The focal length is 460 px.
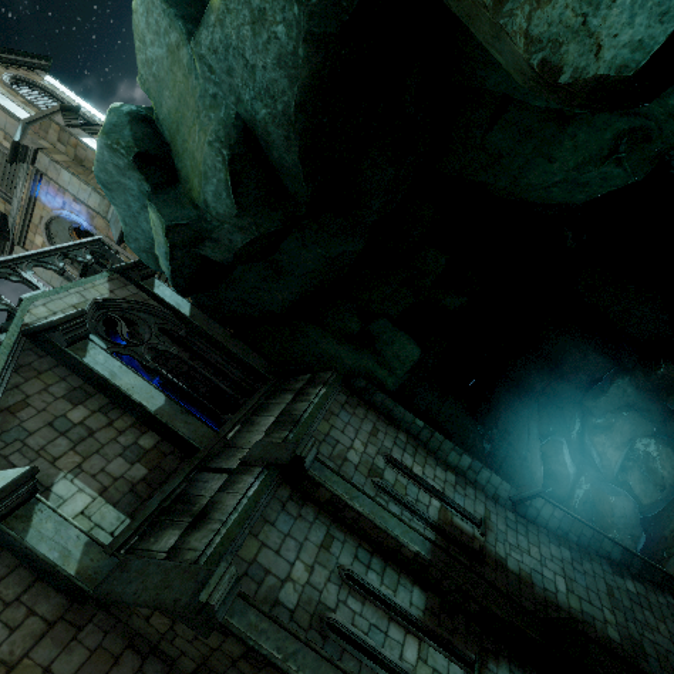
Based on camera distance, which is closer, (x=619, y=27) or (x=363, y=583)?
(x=619, y=27)

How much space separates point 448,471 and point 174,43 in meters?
11.3

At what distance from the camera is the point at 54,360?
10.0 m

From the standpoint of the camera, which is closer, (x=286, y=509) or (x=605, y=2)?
(x=605, y=2)

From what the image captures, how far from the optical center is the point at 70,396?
9594 mm

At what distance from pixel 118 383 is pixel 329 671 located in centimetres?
664

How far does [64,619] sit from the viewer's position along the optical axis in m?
6.97

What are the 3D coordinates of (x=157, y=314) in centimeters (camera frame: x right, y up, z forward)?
(-478, 62, 1259)

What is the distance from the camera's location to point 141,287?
12.7 m

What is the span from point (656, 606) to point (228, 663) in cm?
1150

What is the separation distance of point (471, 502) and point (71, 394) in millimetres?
9687

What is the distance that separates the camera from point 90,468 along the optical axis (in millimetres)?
8735

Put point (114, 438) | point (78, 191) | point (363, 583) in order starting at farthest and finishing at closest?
point (78, 191) > point (114, 438) > point (363, 583)

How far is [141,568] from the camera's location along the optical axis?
7.22 m

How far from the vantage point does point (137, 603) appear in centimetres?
665

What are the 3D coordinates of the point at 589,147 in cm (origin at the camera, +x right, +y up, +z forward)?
(507, 380, 861)

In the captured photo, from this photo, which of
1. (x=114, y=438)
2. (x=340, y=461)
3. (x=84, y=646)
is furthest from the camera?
(x=340, y=461)

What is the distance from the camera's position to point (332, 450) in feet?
35.2

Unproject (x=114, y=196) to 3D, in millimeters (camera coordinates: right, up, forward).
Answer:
(-4518, 2891, 9543)

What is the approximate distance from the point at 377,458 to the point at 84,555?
628 centimetres

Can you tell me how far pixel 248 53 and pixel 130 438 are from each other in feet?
24.4

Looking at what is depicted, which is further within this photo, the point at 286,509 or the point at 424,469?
the point at 424,469

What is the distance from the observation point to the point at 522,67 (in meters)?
4.67
